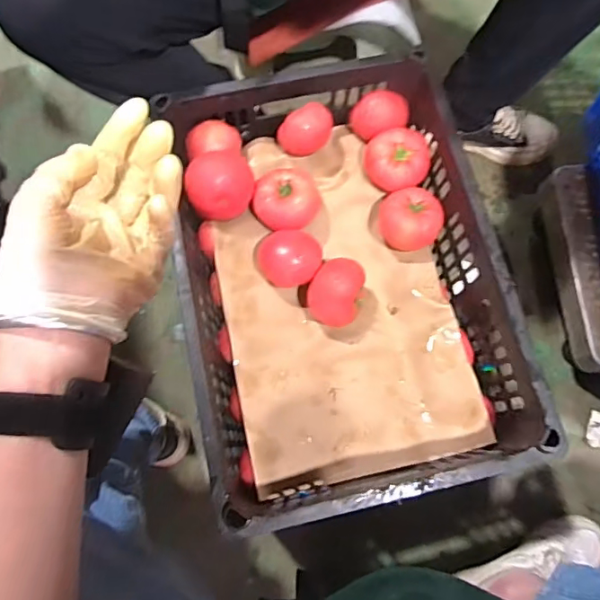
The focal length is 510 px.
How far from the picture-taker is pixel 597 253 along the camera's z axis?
30.59 inches

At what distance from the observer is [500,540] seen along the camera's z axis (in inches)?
30.11

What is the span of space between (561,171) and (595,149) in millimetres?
54

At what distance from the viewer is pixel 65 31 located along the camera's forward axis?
54.2 cm

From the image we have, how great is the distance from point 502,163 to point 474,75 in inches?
8.83

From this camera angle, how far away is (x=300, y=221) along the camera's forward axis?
678mm

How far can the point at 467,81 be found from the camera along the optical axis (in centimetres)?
79.6

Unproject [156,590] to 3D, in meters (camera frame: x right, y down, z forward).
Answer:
(-0.097, 0.197, 0.347)

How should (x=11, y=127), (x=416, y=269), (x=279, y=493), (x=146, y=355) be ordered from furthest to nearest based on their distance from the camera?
(x=11, y=127) > (x=146, y=355) > (x=416, y=269) > (x=279, y=493)

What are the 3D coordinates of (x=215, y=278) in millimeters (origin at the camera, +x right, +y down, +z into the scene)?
(-113, -28, 684)

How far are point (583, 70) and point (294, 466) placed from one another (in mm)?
1015

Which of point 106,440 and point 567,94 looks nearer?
point 106,440

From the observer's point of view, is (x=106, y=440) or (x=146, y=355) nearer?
(x=106, y=440)

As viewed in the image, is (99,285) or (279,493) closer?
(99,285)

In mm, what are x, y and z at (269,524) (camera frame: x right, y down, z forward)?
(-30, 215, 492)

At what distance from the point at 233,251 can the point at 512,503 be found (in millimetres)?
563

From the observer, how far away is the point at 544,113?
100.3cm

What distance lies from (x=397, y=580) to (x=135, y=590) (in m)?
0.269

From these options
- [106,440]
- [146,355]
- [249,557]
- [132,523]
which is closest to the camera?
[106,440]

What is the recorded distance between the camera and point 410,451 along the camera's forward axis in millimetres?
596

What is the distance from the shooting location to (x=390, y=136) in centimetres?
66.5

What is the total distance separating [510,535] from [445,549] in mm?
101

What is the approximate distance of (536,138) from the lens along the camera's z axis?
91.8 centimetres
